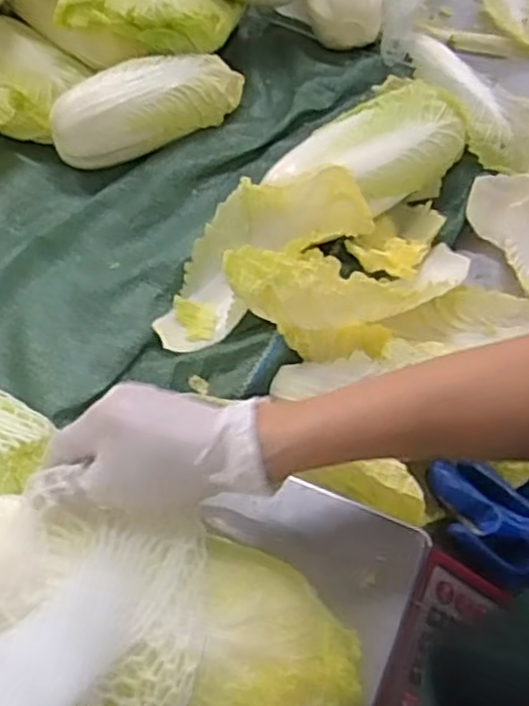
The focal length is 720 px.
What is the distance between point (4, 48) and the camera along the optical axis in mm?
793

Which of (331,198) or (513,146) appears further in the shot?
(513,146)

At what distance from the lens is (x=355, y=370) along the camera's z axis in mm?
562

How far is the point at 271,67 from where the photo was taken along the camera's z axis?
822 mm

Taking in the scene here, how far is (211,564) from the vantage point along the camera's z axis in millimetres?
381

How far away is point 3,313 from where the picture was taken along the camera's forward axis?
662mm

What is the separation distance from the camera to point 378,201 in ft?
2.143

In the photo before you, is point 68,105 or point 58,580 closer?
point 58,580

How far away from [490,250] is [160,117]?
0.355 metres

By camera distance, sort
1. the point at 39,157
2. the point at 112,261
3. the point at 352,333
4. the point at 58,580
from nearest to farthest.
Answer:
the point at 58,580, the point at 352,333, the point at 112,261, the point at 39,157

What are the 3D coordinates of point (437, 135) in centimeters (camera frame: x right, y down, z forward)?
(16.7, -20.9, 68.1)

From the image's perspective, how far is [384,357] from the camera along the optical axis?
55.9cm

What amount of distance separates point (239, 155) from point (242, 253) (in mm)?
251

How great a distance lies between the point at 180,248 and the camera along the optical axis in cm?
68.8

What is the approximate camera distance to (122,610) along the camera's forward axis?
1.169 ft

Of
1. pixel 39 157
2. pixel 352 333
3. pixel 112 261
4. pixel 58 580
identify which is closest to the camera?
pixel 58 580

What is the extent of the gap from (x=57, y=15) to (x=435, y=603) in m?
0.695

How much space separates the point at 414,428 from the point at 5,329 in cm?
42.0

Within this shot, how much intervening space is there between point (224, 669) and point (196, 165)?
532 mm

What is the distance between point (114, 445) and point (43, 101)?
51.8 cm

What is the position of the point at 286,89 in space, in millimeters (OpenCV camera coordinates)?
(25, -300, 809)

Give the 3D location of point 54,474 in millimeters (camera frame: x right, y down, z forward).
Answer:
(-112, 65, 388)

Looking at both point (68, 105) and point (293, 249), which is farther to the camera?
point (68, 105)
